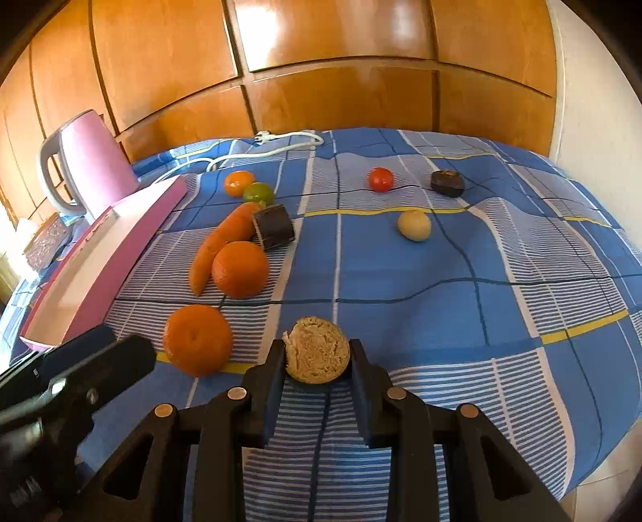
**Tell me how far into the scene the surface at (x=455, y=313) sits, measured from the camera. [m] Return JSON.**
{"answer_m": 0.125}

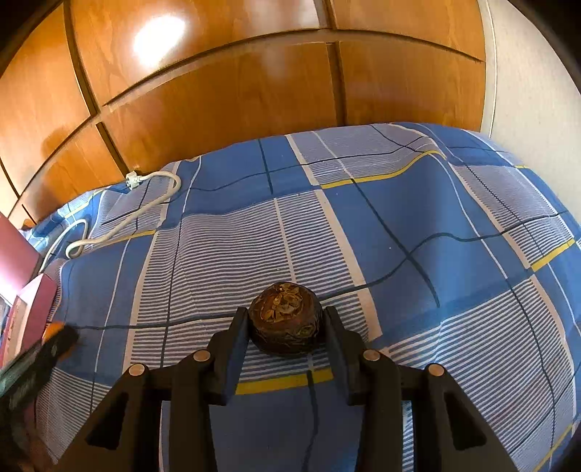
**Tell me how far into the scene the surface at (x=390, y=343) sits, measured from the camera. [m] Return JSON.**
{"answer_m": 0.101}

